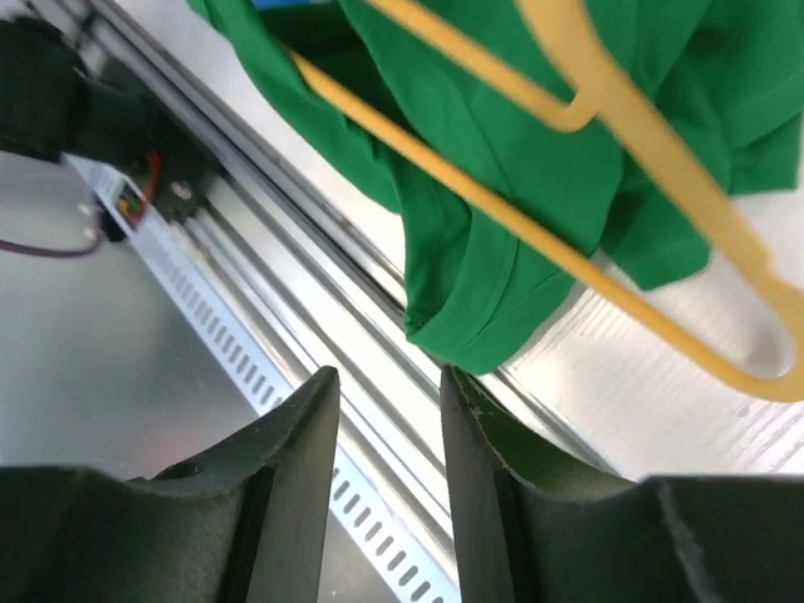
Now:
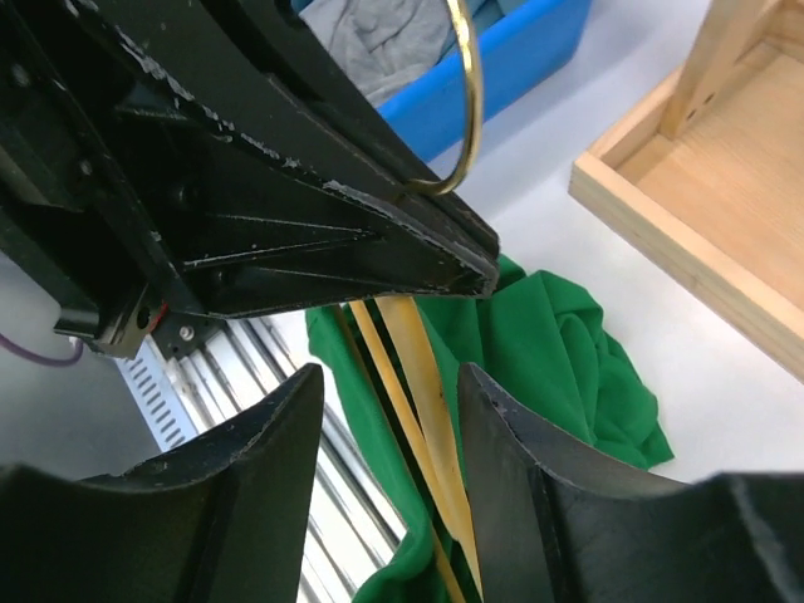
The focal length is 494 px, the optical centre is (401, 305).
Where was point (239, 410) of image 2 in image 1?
[257, 265]
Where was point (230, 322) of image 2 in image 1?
[225, 162]
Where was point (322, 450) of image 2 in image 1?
[356, 289]
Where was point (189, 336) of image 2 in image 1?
[186, 194]
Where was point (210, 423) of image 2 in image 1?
[233, 289]
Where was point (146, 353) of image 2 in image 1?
[158, 230]
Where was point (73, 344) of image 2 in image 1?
[97, 242]
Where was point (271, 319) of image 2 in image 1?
[268, 146]
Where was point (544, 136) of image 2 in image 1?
out of view
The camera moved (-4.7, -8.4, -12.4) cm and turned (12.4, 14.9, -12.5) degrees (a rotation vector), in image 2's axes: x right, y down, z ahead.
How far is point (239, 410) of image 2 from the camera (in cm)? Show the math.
Same point in image 1: (257, 265)
Lens distortion: small
With the camera's turn undone = (257, 265) rotated by (-12.4, -14.9, 12.5) degrees = (105, 325)
Parallax in x = 105 − 239 = -134 px
Pixels from centre = 105 − 401 = -296 px
Depth = (focal length × move right − pixels from centre × move ahead) / parallax = (494 × (-4.7) − (-296) × (-12.4)) / (-134) = (-2321.8 − 3670.4) / (-134) = -5992.2 / (-134) = 44.7 cm
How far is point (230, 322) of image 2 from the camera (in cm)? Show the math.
Same point in image 1: (225, 162)
Lens distortion: small
With the camera's turn undone = (225, 162) rotated by (-12.4, -14.9, 12.5) degrees = (104, 210)
Parallax in x = 104 − 230 = -126 px
Pixels from centre = 104 − 401 = -297 px
Depth = (focal length × move right − pixels from centre × move ahead) / parallax = (494 × (-4.7) − (-297) × (-12.4)) / (-126) = (-2321.8 − 3682.8) / (-126) = -6004.6 / (-126) = 47.7 cm
